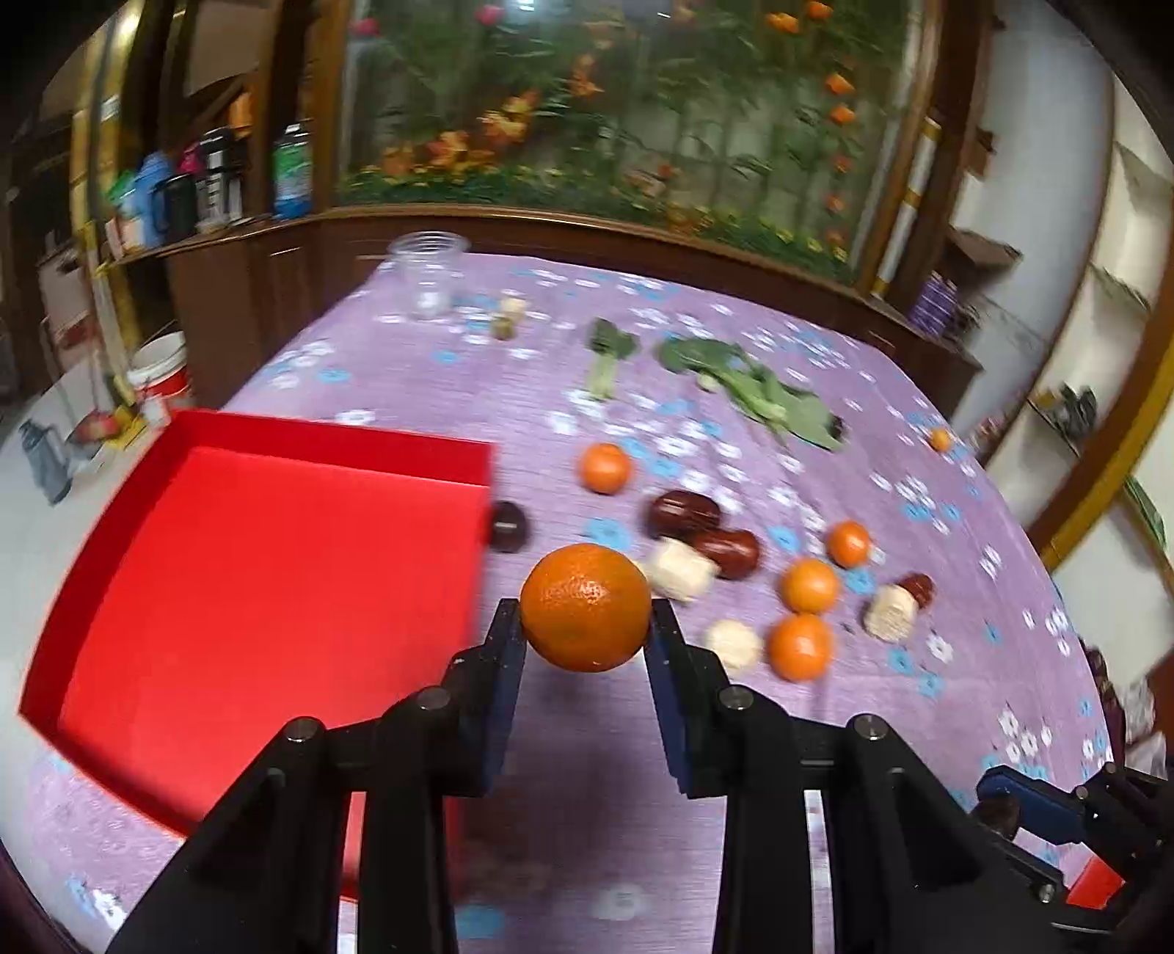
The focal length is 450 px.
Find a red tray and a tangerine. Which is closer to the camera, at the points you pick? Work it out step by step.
Red tray: pixel (271, 571), depth ≈ 19.2 cm
Tangerine: pixel (585, 601), depth ≈ 10.2 cm
Depths: 10.2 < 19.2
Answer: tangerine
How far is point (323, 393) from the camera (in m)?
0.32
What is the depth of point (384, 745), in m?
0.06
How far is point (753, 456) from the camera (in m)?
0.34
